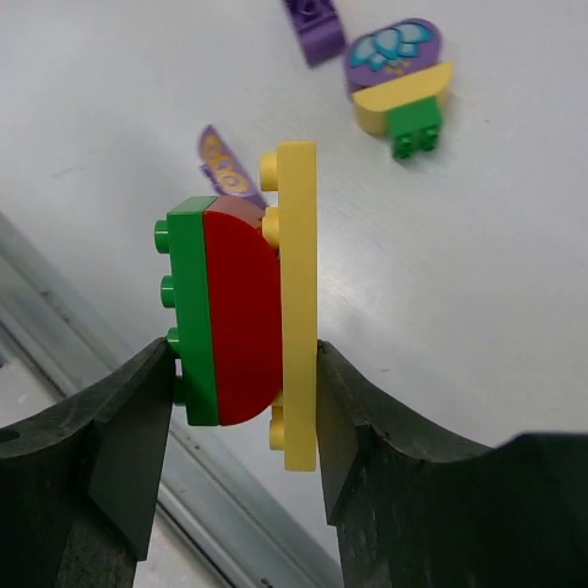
Which way in the image would the green lego seen at (415, 123) need to slide to cover the purple brick seen at (315, 18), right or left? -> Left.
To place a cup beside the green lego seen at (415, 123) on the side away from the purple brick seen at (315, 18), should it go right or left of the green lego seen at (415, 123) in the image? -> Right.
